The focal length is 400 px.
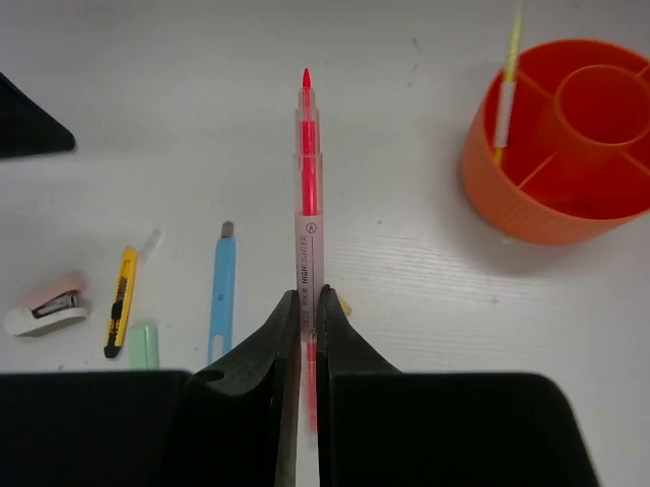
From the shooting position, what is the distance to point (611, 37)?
40.9cm

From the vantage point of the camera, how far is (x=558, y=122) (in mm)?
266

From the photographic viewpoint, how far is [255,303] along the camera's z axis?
367 millimetres

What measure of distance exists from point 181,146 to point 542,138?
333mm

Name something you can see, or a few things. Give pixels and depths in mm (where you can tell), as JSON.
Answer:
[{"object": "tabletop", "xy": [152, 122], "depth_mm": 425}, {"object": "orange cup", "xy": [528, 187]}, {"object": "red highlighter", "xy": [309, 193], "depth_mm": 134}]

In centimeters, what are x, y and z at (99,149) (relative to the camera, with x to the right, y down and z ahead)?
(-24.2, -10.3, 42.1)

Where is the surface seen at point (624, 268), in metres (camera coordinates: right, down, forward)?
(0.262, 0.019, 0.349)

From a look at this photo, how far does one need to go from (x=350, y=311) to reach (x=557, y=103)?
22.3 centimetres

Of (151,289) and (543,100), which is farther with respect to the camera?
(151,289)

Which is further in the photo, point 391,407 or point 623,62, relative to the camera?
point 623,62

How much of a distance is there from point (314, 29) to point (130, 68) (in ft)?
0.689

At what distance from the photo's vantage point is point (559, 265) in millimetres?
354

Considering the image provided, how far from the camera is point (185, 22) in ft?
1.494

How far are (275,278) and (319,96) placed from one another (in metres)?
0.195

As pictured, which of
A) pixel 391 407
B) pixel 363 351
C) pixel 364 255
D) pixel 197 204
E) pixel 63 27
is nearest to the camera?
pixel 391 407

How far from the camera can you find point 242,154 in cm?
40.7

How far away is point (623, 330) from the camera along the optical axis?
337mm

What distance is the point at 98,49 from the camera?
1.495 feet
